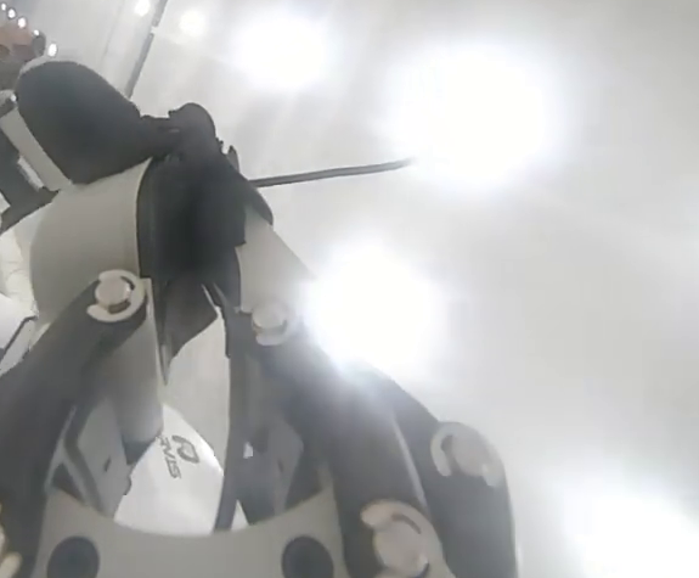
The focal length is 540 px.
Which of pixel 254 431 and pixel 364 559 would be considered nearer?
pixel 364 559

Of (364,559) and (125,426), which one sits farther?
(125,426)

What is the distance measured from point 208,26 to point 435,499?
615.5cm

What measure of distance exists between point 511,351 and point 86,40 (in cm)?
579.7

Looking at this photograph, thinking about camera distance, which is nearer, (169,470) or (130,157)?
(130,157)

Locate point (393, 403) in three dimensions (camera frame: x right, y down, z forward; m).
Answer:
(0.004, 0.016, 0.089)

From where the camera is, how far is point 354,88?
453.5 cm

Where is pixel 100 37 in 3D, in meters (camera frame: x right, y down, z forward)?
(-3.130, -3.170, 5.863)

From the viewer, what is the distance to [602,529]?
3.383 metres

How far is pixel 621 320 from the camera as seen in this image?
342.0 centimetres

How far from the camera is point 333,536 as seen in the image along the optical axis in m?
0.072

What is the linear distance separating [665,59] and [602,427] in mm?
2013

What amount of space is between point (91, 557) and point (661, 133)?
3800mm

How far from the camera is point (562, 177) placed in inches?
144.04

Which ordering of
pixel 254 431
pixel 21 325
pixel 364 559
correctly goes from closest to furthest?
1. pixel 364 559
2. pixel 254 431
3. pixel 21 325

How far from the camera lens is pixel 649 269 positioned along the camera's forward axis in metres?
3.365

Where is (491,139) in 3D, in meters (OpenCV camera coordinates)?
(0.900, -1.061, 3.949)

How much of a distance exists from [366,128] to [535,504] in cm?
269.5

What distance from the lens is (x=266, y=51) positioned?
499.2 centimetres

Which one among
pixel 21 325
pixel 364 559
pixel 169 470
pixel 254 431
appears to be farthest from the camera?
pixel 169 470

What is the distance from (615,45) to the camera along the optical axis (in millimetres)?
3520

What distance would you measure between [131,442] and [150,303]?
2.5 cm

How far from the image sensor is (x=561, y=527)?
350.0cm
